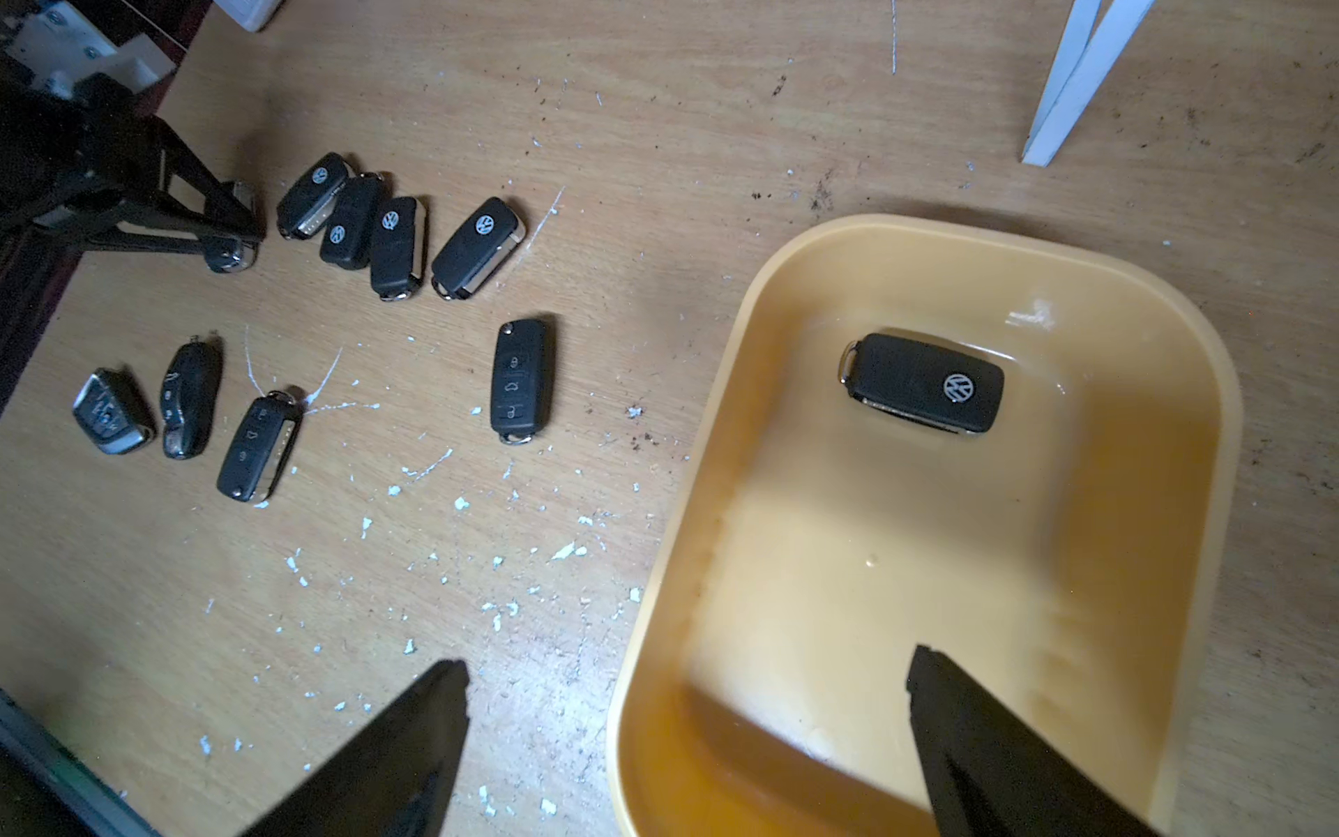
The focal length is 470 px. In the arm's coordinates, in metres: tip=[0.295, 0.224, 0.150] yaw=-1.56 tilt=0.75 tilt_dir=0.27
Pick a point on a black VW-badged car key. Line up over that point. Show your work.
Black VW-badged car key: at (262, 443)
Where the gripper would land: (747, 602)
Gap right in the picture ≈ -0.314 m
Gap up in the picture ≈ 0.083 m
Picture right, in the arm's axes = (cos(yaw), sin(yaw)) = (cos(-1.56), sin(-1.56)) = (0.011, -1.000)
Picture up, in the arm's axes = (-sin(yaw), cos(yaw)) = (1.000, 0.011)
Move = gap right × picture right + gap up × picture up = -0.314 × (0.011, -1.000) + 0.083 × (1.000, 0.011) = (0.080, 0.315) m
Target = tip + move = (0.295, 0.224) + (0.080, 0.315) = (0.375, 0.539) m
Distance to move = √(0.080² + 0.315²) = 0.325 m
Lined up before moving (within 0.02 m)? 0.325 ≥ 0.02, so no
